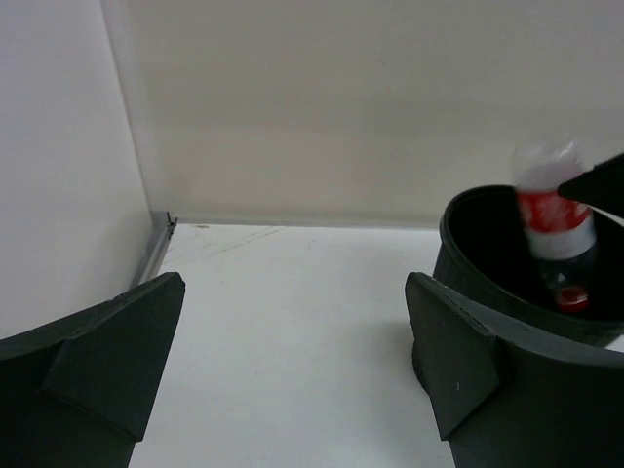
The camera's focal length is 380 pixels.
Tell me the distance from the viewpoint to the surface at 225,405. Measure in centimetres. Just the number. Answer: 54.4
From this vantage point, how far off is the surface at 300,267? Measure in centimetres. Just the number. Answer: 76.4
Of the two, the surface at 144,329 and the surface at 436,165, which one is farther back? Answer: surface at 436,165
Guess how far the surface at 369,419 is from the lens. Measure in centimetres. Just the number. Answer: 53.8
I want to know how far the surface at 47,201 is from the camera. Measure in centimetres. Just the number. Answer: 48.6
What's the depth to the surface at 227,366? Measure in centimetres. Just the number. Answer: 59.1
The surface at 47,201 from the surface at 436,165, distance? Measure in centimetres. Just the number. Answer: 69.1
